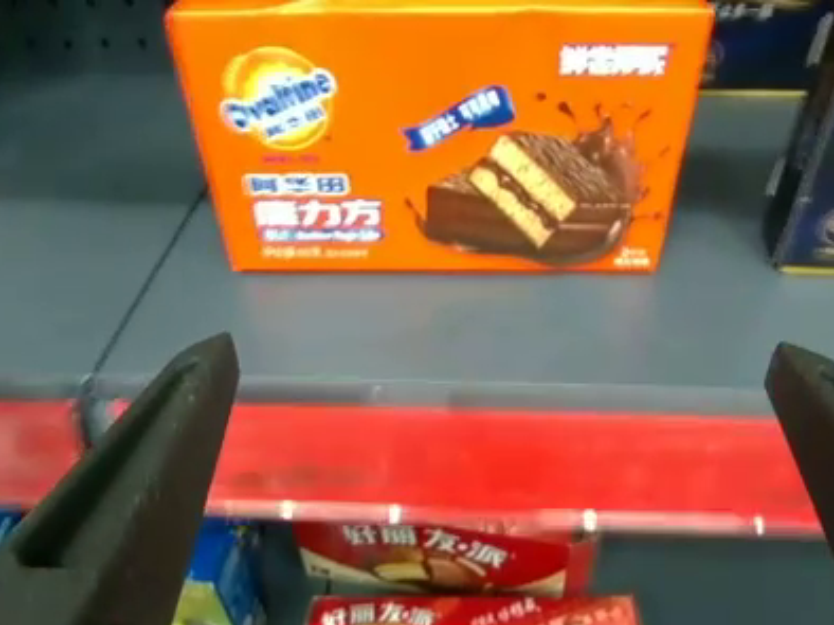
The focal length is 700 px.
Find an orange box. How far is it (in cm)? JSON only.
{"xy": [439, 130], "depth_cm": 24.3}
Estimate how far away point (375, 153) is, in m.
0.249
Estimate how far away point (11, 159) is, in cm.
36.5
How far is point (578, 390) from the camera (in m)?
0.234
